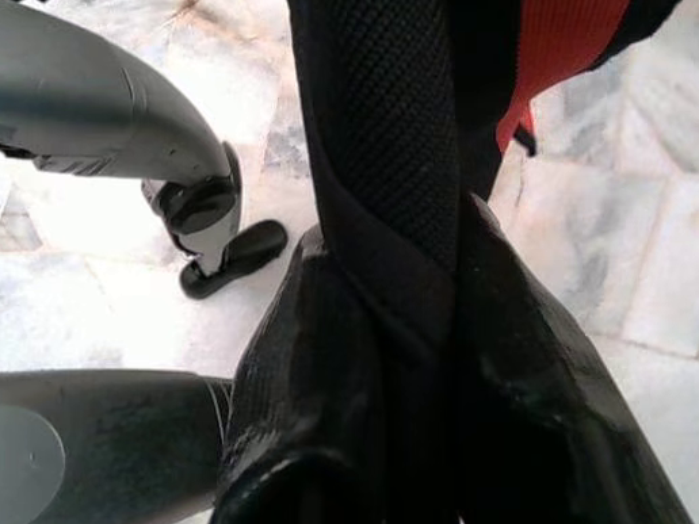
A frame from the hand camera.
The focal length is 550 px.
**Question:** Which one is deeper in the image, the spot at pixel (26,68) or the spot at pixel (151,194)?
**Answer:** the spot at pixel (151,194)

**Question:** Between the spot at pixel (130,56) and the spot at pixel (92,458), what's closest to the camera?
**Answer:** the spot at pixel (92,458)

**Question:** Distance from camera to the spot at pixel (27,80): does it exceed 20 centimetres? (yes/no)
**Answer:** yes

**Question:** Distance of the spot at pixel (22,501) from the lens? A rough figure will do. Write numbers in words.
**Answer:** twenty-two centimetres

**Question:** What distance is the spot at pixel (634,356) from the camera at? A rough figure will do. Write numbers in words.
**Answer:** eighty-four centimetres

